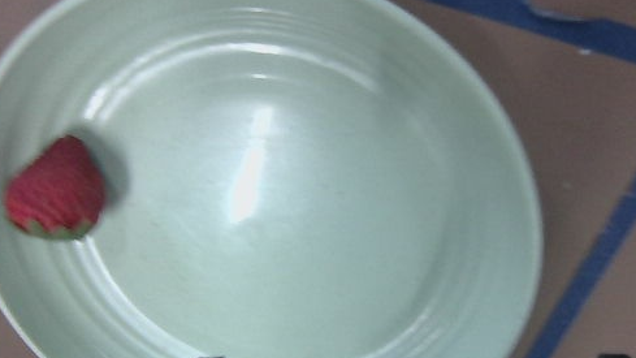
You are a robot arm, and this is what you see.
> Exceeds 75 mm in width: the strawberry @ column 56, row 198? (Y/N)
N
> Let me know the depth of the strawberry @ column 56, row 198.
Looks like 196 mm.
